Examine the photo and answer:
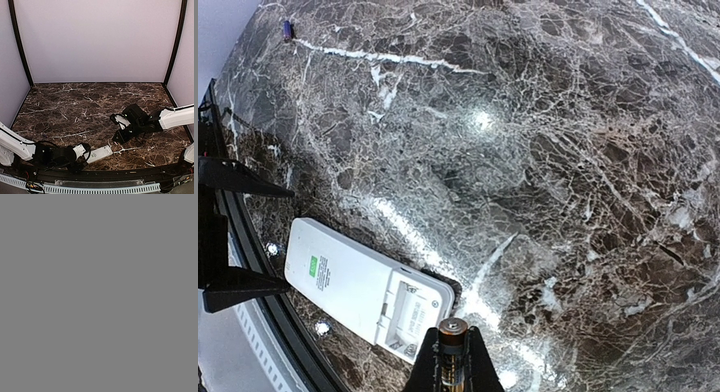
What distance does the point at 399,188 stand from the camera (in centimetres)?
17.4

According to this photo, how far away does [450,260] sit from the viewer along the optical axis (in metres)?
0.155

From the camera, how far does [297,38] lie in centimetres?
25.9

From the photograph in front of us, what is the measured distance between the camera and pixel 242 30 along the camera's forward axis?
388 millimetres

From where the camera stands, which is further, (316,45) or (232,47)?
(232,47)

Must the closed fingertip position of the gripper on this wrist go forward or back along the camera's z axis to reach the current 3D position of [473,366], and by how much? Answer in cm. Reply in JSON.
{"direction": "back", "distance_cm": 2.6}

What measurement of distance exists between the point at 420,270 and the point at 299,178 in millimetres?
140

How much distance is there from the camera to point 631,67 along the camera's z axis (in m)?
0.122

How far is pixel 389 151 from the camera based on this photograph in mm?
180

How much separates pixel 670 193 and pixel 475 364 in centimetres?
12.1

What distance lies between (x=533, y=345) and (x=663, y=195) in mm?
102

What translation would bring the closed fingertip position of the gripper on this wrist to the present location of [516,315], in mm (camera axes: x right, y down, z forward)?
(34, 11, 43)

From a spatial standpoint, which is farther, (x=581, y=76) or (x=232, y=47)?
(x=232, y=47)

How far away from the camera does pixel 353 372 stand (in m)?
0.177

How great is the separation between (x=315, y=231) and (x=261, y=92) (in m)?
0.233

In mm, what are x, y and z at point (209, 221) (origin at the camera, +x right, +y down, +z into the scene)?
(-207, 21, 176)

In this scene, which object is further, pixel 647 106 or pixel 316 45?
pixel 316 45

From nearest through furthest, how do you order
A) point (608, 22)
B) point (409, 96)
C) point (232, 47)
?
point (608, 22) → point (409, 96) → point (232, 47)

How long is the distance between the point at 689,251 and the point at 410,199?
161 millimetres

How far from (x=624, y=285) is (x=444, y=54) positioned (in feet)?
0.573

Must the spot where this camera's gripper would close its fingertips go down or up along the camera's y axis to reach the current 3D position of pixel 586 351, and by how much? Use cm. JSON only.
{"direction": "down", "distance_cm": 2.8}

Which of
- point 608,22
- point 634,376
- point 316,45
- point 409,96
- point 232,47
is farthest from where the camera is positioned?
point 232,47

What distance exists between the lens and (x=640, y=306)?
0.111 meters

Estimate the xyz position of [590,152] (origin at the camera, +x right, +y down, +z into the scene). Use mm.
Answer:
(71, -23, 130)

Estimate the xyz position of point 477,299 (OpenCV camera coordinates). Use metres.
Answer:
(0.014, 0.056, 0.146)

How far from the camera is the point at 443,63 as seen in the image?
0.560 feet

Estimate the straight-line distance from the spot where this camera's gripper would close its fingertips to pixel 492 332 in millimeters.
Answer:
56
